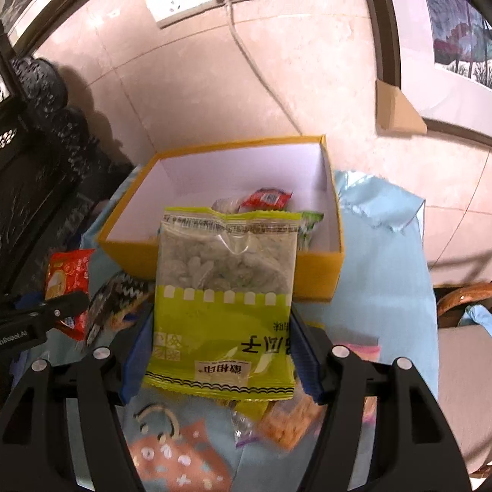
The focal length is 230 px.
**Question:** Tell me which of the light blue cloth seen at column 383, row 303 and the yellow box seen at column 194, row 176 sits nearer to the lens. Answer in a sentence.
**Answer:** From the camera's viewpoint, the closer of the light blue cloth seen at column 383, row 303 and the yellow box seen at column 194, row 176 is the light blue cloth.

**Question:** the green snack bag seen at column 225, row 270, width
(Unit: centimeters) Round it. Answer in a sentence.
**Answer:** The breadth of the green snack bag seen at column 225, row 270 is about 6 centimeters.

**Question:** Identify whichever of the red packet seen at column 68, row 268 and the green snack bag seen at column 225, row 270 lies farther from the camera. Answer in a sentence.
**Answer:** Between the green snack bag seen at column 225, row 270 and the red packet seen at column 68, row 268, the one that lies farther from the camera is the red packet.

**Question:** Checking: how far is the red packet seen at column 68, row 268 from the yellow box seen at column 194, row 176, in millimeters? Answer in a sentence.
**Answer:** The direct distance between the red packet seen at column 68, row 268 and the yellow box seen at column 194, row 176 works out to 336 millimeters.

